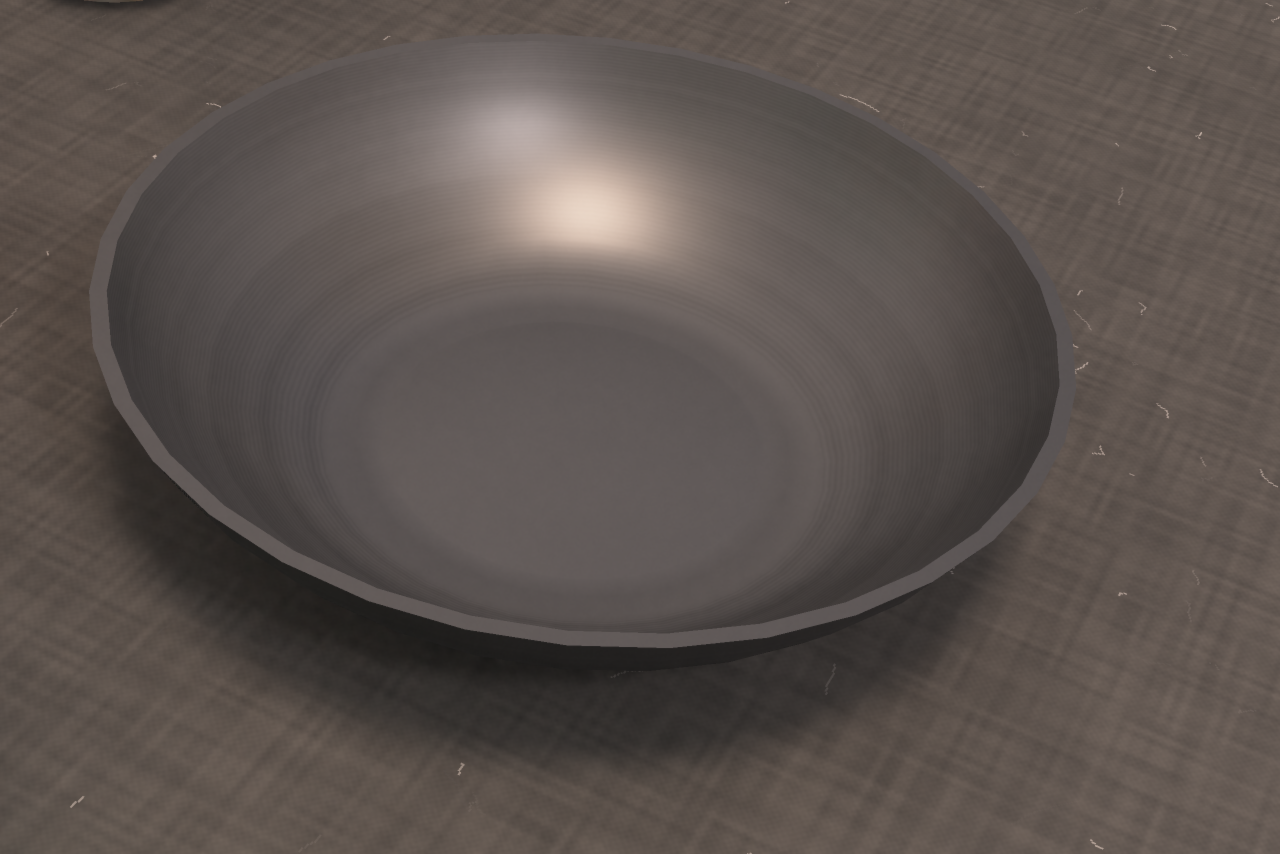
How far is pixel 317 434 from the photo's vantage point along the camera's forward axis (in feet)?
1.297

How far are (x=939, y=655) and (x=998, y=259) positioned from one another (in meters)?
0.082

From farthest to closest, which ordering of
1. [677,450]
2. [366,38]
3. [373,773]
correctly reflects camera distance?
[366,38], [677,450], [373,773]

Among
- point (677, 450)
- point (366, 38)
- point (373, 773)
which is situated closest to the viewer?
point (373, 773)

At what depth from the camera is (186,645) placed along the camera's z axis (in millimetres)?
359

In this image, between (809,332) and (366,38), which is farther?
(366,38)

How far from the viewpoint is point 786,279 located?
1.427 ft

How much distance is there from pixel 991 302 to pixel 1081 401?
0.145 feet

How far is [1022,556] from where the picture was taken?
39.8 cm

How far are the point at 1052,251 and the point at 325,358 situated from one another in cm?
17.3

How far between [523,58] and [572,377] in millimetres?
74

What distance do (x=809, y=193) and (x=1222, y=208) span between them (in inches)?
4.74

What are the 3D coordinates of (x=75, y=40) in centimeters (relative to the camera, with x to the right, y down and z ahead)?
(-13.6, -9.3, 50.0)

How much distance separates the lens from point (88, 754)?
339mm

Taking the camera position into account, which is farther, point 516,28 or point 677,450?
point 516,28

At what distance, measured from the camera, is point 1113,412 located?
43.5cm

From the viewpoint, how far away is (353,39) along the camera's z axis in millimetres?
514

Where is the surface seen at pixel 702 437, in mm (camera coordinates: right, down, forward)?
(12, 2, 409)

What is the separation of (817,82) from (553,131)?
0.102 meters

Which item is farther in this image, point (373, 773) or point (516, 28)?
point (516, 28)

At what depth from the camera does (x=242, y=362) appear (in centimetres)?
39.4

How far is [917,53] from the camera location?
0.538 meters

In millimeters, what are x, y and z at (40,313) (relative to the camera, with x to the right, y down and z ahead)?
(-122, -23, 422)
